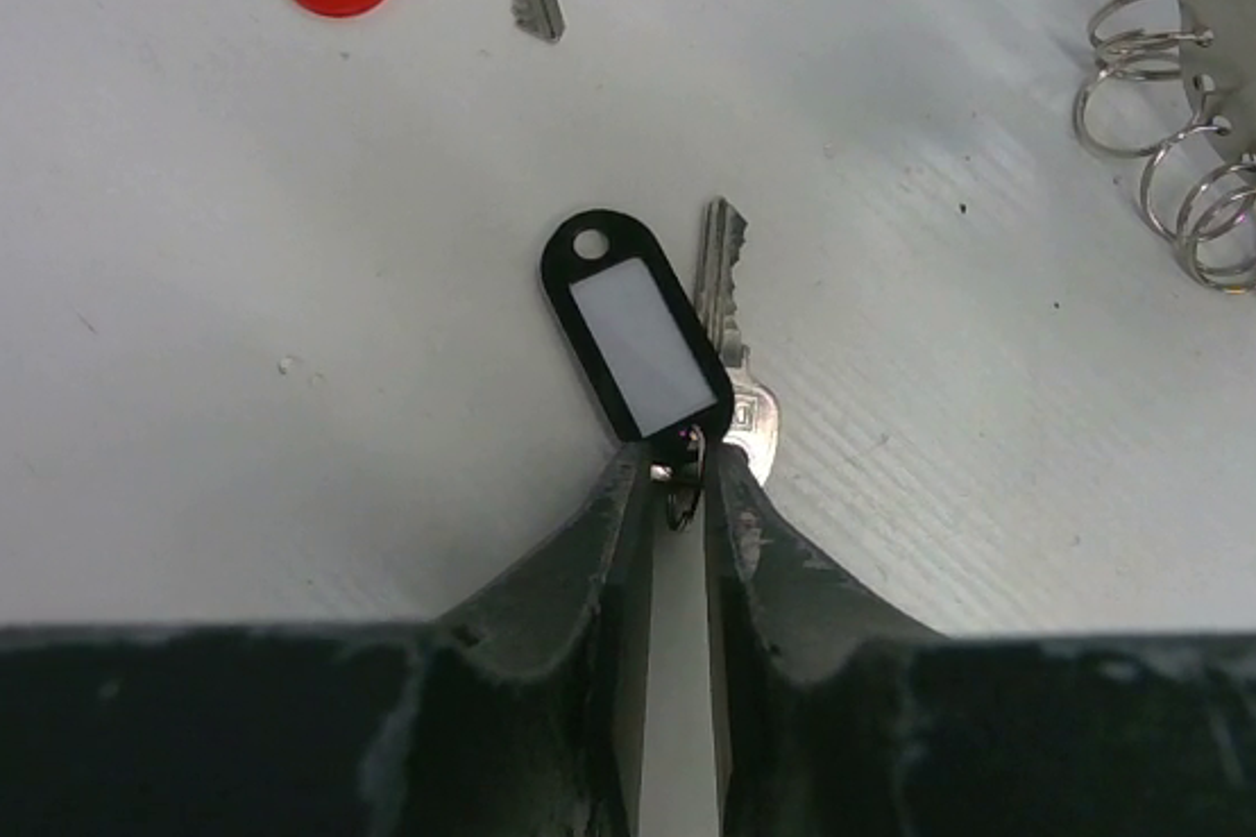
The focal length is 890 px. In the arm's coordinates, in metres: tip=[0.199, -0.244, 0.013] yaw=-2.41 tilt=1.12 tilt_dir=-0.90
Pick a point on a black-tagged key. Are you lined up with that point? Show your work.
Black-tagged key: pixel (635, 332)
Where the gripper would land, going straight down: (678, 461)
Error right in the image ≈ -0.008 m
Error up in the image ≈ 0.022 m
Image right, in the arm's axes = (cos(yaw), sin(yaw)) = (cos(-2.41), sin(-2.41)) = (-0.744, -0.668)
Image up, in the arm's axes = (-sin(yaw), cos(yaw)) = (0.668, -0.744)
Move = error right × image right + error up × image up = -0.008 × (-0.744, -0.668) + 0.022 × (0.668, -0.744) = (0.021, -0.011) m
Target = tip + move = (0.199, -0.244) + (0.021, -0.011) = (0.220, -0.255) m
Distance to move = √(0.021² + (-0.011)²) = 0.024 m
Lined up (within 0.02 m)? 0.024 ≥ 0.02, so no
